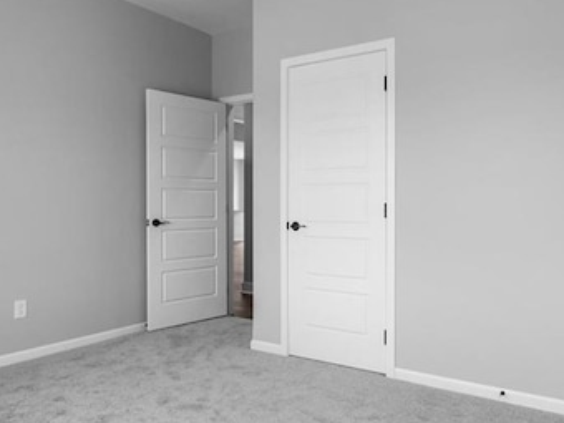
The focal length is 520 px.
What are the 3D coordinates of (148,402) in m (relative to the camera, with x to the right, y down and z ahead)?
(-0.72, 1.04, 2.94)

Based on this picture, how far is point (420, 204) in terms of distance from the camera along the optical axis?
10.2 feet

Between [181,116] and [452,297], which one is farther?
[181,116]

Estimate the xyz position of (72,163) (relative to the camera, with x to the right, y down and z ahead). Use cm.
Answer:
(-158, -37, 414)

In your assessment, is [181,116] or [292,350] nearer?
[292,350]

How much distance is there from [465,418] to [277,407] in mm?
982

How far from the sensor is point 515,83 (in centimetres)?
276

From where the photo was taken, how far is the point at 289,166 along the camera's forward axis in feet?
12.4

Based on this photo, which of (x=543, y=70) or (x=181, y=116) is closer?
(x=543, y=70)

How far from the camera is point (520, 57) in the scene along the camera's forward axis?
9.00ft

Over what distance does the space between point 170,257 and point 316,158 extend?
1.81 meters

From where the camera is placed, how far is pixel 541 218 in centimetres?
268

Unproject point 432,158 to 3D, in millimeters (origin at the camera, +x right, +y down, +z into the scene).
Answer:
(908, -320, 3069)

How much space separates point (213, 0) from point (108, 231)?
2.08 meters

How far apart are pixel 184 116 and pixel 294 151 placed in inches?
59.7

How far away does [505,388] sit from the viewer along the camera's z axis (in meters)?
2.82

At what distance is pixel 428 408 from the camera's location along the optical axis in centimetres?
275

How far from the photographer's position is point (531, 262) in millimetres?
2715

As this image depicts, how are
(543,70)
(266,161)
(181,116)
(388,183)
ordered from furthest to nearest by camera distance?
(181,116)
(266,161)
(388,183)
(543,70)

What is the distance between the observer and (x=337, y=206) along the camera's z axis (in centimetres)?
352

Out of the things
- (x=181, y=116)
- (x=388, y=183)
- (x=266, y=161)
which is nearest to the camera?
(x=388, y=183)

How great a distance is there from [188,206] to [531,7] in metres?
3.26

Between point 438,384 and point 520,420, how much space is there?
0.57m
